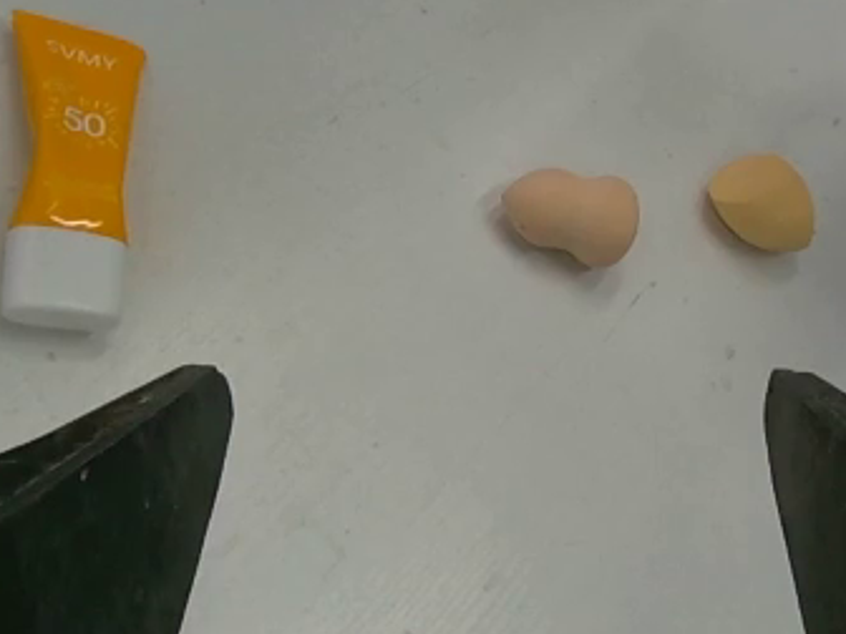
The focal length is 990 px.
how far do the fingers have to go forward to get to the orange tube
14.5 cm
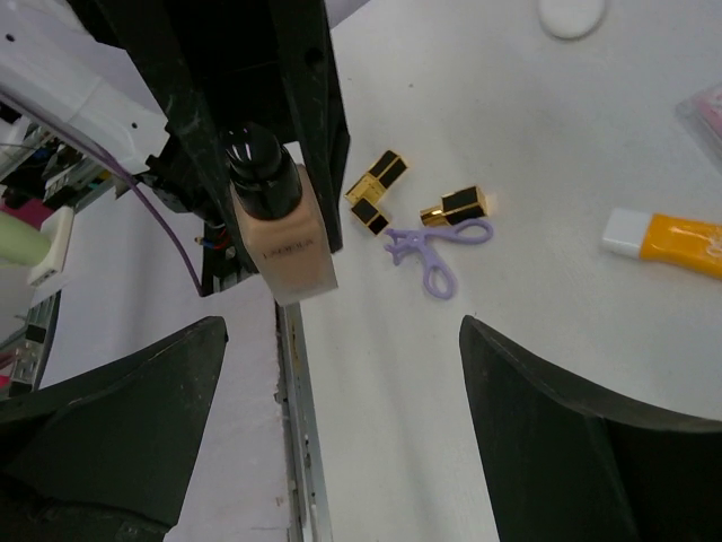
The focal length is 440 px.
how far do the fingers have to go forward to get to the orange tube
12.8 cm
